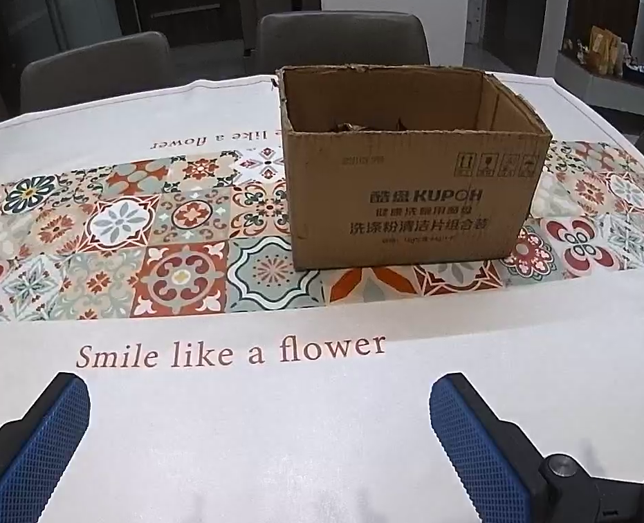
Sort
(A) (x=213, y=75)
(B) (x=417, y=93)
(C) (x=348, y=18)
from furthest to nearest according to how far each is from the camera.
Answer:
(A) (x=213, y=75), (C) (x=348, y=18), (B) (x=417, y=93)

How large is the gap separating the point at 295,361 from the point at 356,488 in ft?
0.393

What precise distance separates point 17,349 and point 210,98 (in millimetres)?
567

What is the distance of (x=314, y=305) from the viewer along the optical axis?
1.289 ft

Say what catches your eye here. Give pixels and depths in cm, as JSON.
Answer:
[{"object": "open brown cardboard box", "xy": [410, 196], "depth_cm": 36.0}, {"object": "white table", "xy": [237, 452], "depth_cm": 29.1}]

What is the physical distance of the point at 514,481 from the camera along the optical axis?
7.1 cm

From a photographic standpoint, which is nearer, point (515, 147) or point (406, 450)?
point (406, 450)

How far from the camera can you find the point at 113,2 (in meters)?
1.365

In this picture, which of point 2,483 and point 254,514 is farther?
point 254,514

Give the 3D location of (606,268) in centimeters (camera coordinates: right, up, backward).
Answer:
(34.5, -0.8, -42.7)

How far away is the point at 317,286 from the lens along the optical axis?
1.340ft

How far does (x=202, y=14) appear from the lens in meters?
3.037

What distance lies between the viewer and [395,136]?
0.315 meters

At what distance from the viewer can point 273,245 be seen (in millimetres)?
449

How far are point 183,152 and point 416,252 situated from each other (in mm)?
377

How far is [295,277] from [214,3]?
3.457 meters

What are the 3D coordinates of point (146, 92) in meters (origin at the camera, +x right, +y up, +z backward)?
(-0.354, 0.355, -0.781)

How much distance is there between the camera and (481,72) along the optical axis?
1.394 feet
